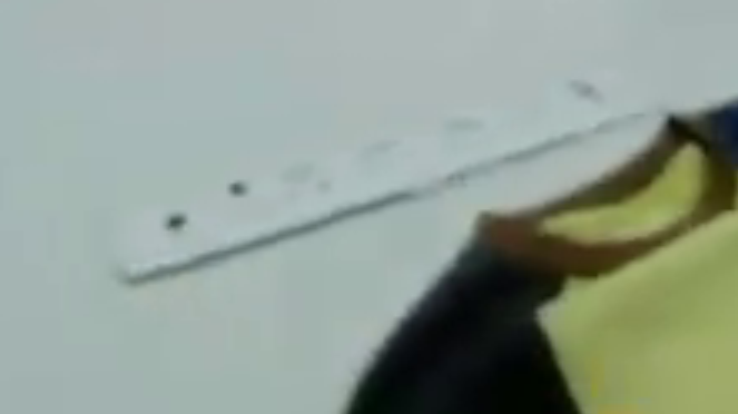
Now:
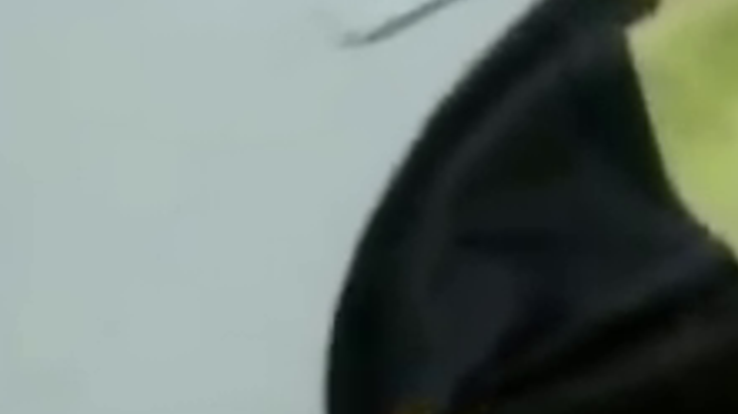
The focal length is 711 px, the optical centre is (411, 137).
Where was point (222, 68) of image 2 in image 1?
[9, 258]
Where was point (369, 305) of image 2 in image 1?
out of view
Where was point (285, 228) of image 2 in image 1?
out of view
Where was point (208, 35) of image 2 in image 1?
[10, 210]
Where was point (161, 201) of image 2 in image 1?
out of view
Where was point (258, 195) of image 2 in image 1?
out of view
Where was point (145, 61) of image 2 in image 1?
out of view
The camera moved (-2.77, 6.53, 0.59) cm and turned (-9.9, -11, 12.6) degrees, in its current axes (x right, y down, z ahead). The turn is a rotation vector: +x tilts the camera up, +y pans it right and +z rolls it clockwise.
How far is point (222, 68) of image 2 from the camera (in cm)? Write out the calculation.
Match in image 1: (9, 258)
Lens distortion: too large to triangulate
Estimated depth: about 30.4 cm
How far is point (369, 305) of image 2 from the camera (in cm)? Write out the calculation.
Match in image 1: out of view, so can't triangulate
Estimated depth: about 15.9 cm
